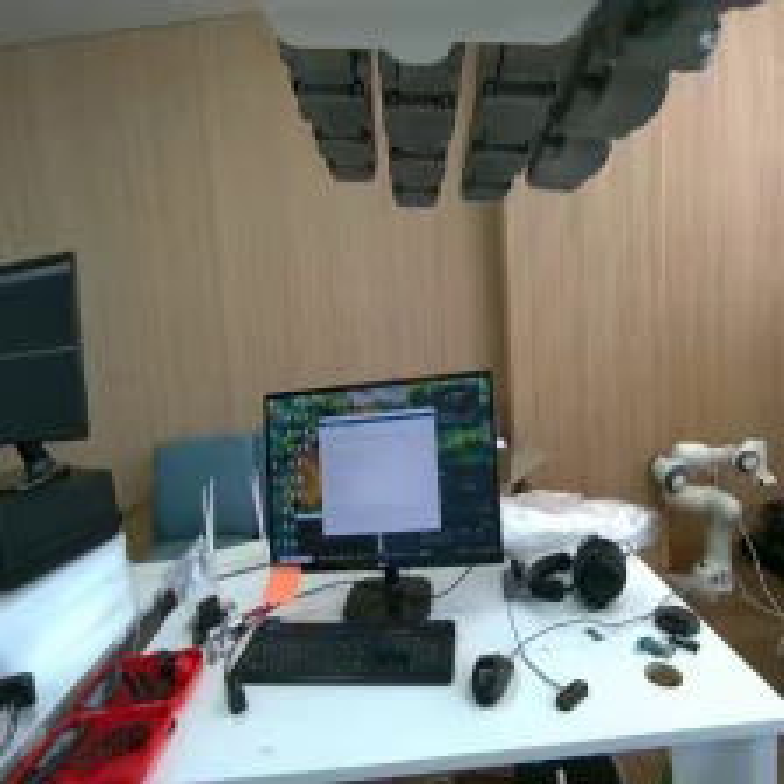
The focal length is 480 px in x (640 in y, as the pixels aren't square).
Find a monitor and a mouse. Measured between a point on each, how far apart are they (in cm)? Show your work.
Monitor: at (383, 481), depth ≈ 110.0 cm
Mouse: at (491, 677), depth ≈ 82.3 cm
Gap across the image ≈ 29.1 cm
Depth gap = 110.0 - 82.3 = 27.7 cm
Straight-line distance = √(gap across the image² + depth gap²) = √(29.1² + 27.7²) = 40.2 cm
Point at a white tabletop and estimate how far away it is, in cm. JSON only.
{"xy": [393, 719], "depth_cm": 80.7}
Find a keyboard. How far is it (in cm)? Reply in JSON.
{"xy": [348, 652], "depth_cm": 96.0}
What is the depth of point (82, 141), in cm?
274.5
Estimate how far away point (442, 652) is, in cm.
92.7
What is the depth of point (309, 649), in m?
0.985
